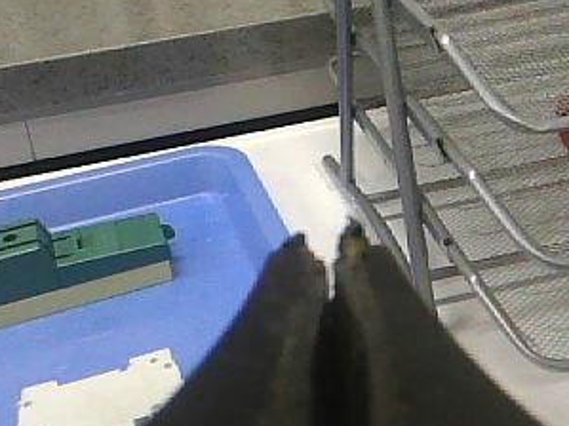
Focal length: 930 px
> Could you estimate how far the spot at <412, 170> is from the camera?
49.6 centimetres.
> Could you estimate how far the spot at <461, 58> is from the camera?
40.3 centimetres.
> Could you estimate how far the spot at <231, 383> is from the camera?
8.9 centimetres.
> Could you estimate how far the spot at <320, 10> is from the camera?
74.8 centimetres.
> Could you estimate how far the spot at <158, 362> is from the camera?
48.1 centimetres.
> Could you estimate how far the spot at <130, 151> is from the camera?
77.9 centimetres.
